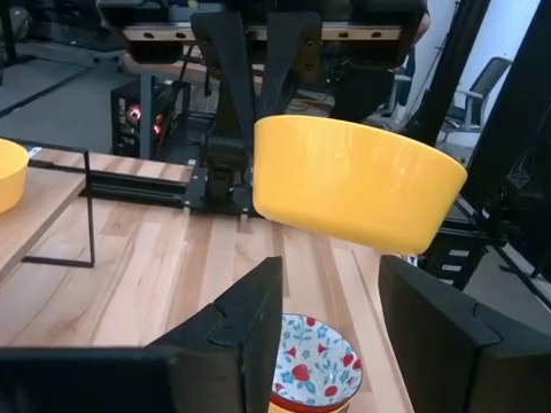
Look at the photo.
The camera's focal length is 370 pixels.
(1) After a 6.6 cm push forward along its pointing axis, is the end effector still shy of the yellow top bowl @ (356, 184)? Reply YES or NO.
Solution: NO.
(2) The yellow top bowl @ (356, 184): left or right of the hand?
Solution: right
